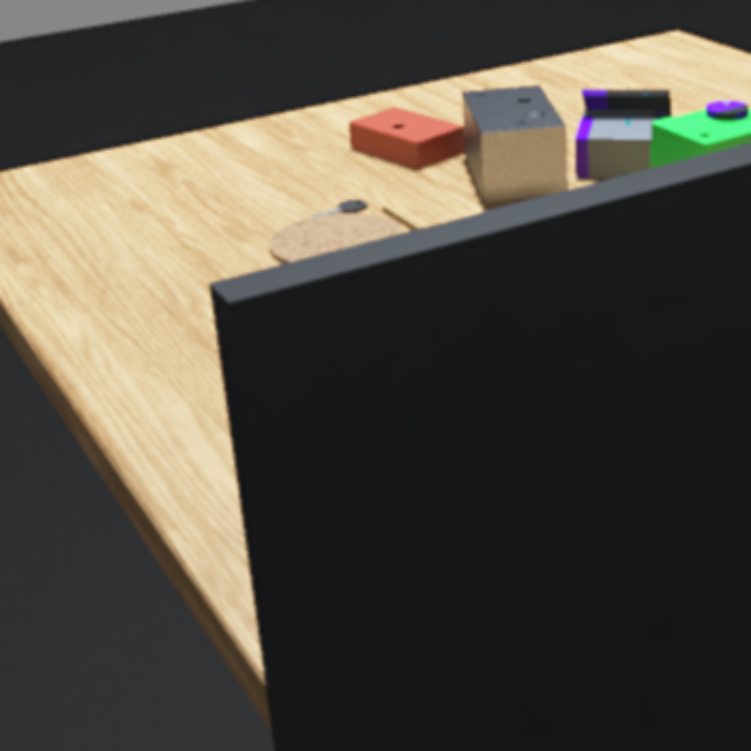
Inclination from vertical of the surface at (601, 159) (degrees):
0 deg
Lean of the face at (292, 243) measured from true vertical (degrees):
90 deg
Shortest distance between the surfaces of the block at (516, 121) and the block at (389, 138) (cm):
0.6cm
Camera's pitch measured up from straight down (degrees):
62 deg
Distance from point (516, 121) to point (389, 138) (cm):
14.2cm
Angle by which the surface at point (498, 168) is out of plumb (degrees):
0 deg
